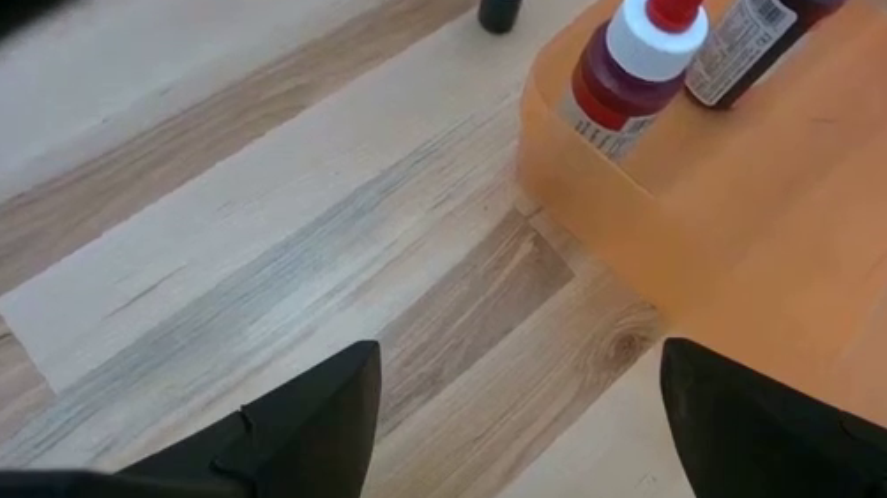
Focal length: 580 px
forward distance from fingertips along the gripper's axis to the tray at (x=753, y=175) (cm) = 18
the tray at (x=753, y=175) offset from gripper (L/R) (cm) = right by 13
